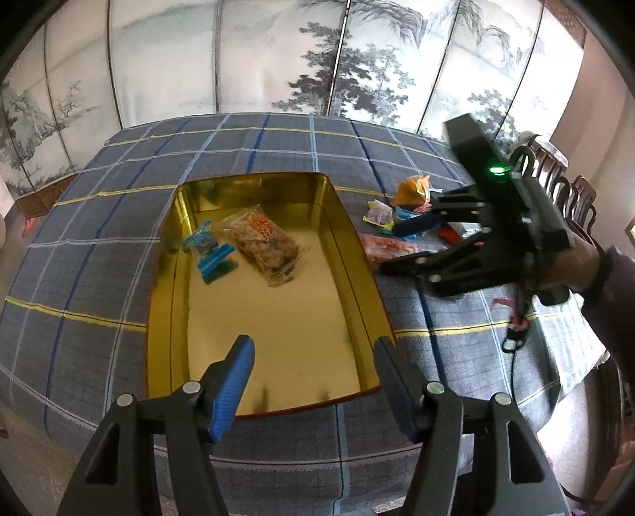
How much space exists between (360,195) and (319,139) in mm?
194

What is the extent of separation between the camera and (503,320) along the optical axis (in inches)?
9.51

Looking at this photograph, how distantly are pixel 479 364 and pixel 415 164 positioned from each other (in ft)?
1.308

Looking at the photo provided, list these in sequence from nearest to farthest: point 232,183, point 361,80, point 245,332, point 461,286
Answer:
point 461,286
point 245,332
point 232,183
point 361,80

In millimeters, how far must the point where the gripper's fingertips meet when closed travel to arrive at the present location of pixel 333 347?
81

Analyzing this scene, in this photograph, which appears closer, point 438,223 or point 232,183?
point 438,223

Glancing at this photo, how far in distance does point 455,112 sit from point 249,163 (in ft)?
3.881

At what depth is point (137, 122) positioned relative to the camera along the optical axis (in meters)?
0.743

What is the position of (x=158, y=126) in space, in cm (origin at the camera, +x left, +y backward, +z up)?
(39.4, -44.5, 37.8)

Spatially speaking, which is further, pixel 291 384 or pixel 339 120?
pixel 339 120

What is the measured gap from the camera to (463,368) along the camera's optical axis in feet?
0.653

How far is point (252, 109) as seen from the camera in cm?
86.6

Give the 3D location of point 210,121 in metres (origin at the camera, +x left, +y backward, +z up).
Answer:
(0.243, -0.459, 0.362)

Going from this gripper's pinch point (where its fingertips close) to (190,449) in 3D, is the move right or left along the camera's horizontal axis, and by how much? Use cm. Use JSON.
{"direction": "left", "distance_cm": 3.2}

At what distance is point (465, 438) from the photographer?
155mm

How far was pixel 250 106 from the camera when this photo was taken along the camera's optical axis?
2.802 feet

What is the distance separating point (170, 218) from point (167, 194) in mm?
124

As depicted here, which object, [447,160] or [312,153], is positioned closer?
[312,153]

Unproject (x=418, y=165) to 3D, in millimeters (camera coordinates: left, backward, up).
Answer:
(-221, -437, 226)

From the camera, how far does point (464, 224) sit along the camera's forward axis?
0.940 feet

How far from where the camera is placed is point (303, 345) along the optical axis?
7.95 inches

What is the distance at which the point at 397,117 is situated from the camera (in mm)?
939

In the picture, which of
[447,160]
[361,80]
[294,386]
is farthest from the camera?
[361,80]

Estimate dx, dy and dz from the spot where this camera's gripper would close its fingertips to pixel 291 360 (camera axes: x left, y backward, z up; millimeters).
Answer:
(17, -63, -37)

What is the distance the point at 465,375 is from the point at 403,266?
0.432ft

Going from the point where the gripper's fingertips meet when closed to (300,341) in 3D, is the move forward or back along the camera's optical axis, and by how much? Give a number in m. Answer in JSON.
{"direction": "forward", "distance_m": 0.074}

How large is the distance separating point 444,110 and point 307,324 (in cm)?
128.6
